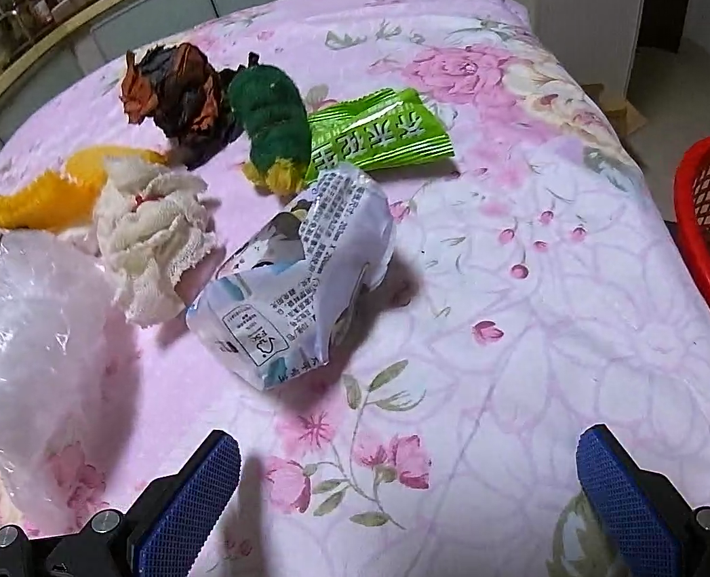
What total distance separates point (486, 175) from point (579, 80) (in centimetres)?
104.1

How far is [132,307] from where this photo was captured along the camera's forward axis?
0.460 feet

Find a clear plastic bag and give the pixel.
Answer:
(27, 342)

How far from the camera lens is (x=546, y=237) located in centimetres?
13.7

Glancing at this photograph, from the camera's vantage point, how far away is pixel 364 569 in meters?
0.093

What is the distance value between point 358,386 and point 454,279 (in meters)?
0.048

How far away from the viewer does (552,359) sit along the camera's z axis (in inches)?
4.41

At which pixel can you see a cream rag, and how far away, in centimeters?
[156, 226], 15.6 centimeters

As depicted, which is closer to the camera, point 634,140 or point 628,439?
point 628,439

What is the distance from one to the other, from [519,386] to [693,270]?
110 mm

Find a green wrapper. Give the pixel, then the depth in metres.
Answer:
[380,135], 0.159 metres

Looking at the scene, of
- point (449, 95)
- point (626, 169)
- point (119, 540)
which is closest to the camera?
point (119, 540)

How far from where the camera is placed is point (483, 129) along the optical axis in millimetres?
180

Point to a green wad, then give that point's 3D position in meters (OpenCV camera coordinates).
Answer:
[271,121], at (-0.038, -0.073, 0.171)

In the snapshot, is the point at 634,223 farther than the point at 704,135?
No

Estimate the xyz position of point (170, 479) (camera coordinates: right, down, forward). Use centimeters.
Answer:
(-4.5, 4.3, 8.4)

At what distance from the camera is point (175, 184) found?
0.577ft

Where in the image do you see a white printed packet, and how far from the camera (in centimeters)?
[305,294], 11.1 centimeters

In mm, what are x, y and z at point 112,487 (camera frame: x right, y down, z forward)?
(-93, 70, 123)

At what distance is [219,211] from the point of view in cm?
19.1

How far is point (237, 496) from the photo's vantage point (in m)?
0.112

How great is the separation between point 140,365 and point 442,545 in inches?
5.09
